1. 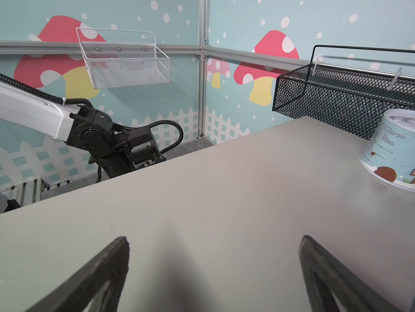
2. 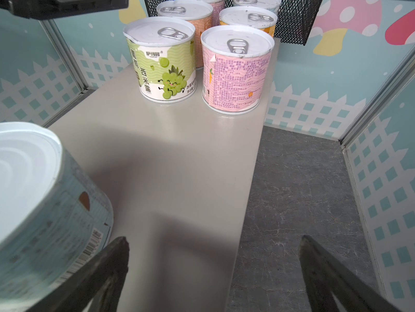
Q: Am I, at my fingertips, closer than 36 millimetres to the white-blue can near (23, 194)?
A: No
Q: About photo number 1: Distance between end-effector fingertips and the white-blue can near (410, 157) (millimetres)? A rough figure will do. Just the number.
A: 227
